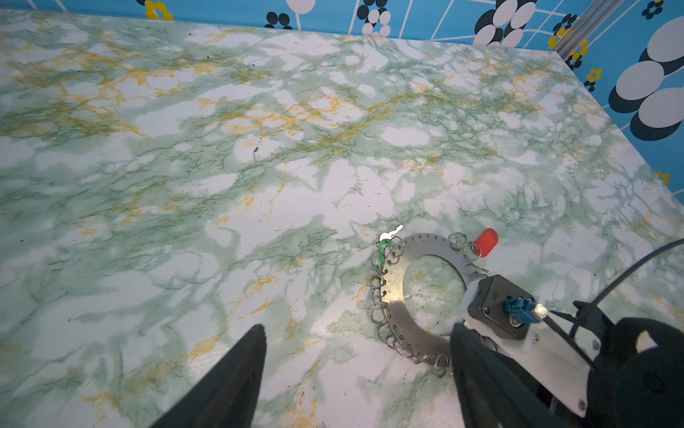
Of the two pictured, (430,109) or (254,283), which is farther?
(430,109)

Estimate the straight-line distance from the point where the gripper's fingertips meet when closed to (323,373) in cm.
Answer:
17.6

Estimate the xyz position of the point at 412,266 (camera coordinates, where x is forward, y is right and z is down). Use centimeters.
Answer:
(29.7, 7.0, 7.9)

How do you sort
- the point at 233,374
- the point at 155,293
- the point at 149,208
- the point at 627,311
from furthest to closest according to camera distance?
the point at 627,311 > the point at 149,208 > the point at 155,293 > the point at 233,374

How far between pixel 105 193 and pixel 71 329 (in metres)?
0.124

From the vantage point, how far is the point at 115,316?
0.216m

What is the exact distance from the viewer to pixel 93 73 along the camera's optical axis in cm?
31.5

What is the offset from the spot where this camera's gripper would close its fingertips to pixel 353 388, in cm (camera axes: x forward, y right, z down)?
(13.7, -0.3, 12.1)

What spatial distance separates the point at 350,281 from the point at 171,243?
195 mm

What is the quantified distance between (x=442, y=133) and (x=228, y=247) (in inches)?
14.17

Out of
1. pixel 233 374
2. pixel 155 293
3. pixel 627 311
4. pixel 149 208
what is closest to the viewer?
pixel 233 374

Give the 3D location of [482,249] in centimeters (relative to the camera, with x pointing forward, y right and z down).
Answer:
(32.3, 16.9, 6.4)

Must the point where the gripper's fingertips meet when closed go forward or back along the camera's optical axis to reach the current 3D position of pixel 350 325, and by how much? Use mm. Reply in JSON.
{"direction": "forward", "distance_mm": 160}

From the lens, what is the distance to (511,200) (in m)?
0.381

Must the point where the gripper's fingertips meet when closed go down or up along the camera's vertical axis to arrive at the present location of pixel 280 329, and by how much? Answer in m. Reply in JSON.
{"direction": "down", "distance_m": 0.071}

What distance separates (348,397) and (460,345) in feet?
0.641

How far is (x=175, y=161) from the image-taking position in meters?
0.289

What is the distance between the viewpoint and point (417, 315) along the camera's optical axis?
0.897 feet

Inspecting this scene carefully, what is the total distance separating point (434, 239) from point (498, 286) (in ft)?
0.469

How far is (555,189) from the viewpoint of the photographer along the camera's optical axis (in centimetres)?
41.5

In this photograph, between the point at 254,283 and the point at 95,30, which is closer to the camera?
the point at 254,283

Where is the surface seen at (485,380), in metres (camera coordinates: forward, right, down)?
(0.070, 0.037, 0.050)

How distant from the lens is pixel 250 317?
0.238 m

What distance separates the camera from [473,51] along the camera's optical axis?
55.3cm

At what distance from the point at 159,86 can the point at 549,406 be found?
526 millimetres

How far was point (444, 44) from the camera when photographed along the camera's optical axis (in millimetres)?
539

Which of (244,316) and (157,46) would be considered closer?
(244,316)
